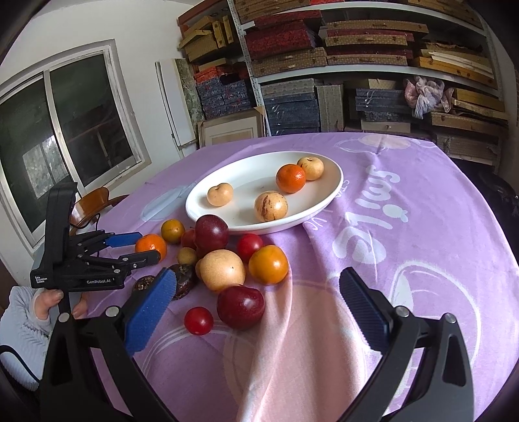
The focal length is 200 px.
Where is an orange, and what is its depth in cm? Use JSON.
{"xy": [291, 178], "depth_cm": 29.2}
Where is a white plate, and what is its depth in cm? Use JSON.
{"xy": [251, 176], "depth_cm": 40.2}
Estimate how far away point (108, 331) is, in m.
0.049
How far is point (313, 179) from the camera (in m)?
0.323
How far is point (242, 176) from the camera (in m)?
0.407
